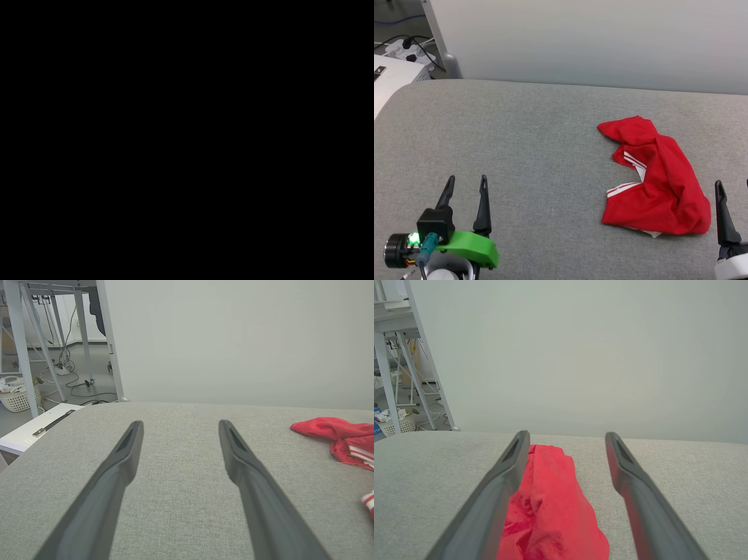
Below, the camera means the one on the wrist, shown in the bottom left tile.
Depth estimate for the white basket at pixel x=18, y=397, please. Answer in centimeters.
108.6 cm
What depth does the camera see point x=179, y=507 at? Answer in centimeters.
23.7 cm
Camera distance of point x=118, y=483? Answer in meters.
0.072 m
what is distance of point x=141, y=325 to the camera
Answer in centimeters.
60.5 cm
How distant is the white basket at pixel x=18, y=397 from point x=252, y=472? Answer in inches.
58.1 in
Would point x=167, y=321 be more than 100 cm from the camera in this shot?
no
